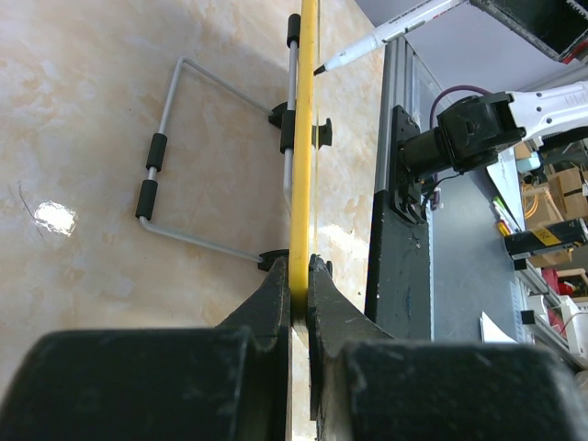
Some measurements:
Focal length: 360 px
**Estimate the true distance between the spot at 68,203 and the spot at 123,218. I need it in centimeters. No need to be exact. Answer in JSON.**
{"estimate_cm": 3}

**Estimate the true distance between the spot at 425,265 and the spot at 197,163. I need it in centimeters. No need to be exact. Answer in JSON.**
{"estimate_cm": 36}

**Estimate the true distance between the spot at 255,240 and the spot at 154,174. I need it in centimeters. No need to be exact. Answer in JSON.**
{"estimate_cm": 10}

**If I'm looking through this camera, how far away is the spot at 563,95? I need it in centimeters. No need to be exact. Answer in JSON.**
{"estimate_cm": 42}

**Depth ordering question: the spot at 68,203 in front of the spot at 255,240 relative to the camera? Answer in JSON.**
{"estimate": true}

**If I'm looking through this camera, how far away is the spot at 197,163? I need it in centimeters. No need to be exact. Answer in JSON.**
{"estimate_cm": 28}

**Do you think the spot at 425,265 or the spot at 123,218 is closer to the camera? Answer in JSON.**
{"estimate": "spot at 123,218"}

